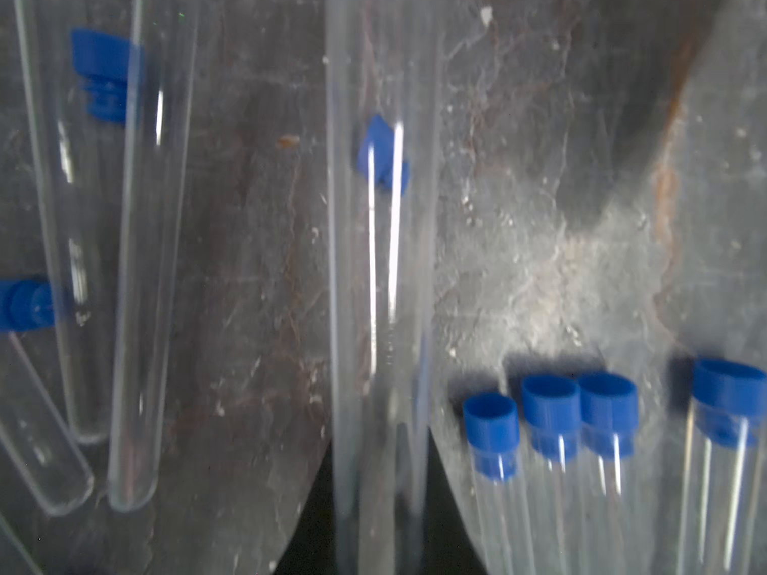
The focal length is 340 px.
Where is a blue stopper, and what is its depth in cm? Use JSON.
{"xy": [9, 306], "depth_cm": 10.0}
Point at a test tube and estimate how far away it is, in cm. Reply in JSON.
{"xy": [730, 386], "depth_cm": 9.1}
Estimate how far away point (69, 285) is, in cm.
11.0
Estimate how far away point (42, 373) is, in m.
0.114
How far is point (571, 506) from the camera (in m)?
0.111
